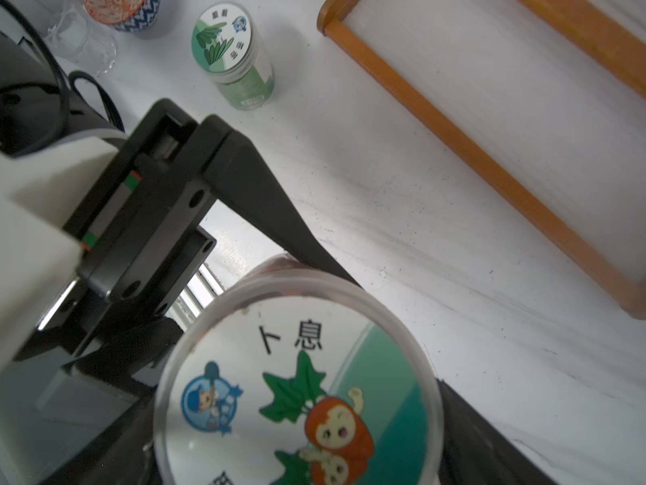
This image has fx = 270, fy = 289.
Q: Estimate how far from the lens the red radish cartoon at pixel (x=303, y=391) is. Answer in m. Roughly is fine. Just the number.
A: 0.07
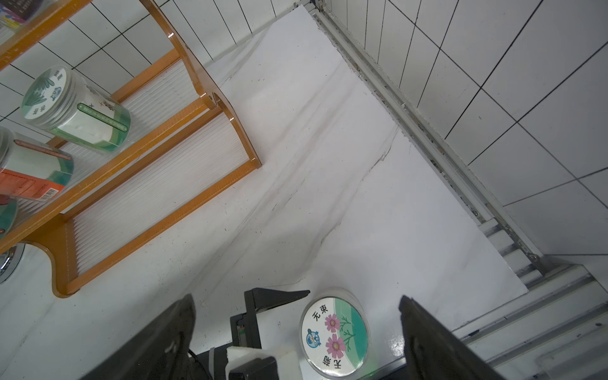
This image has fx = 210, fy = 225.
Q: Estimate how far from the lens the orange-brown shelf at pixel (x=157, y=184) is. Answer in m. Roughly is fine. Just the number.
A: 0.49
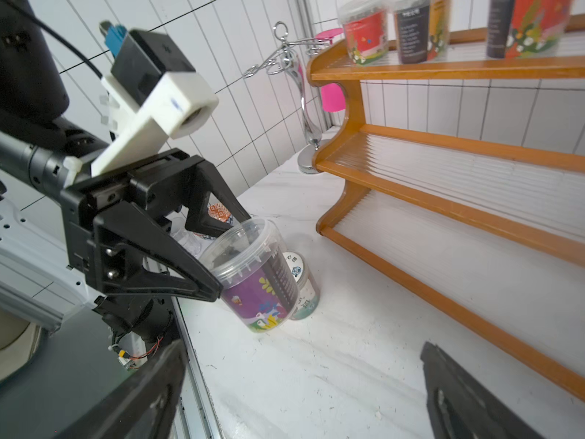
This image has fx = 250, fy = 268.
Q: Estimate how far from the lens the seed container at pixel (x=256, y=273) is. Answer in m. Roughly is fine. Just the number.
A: 0.16
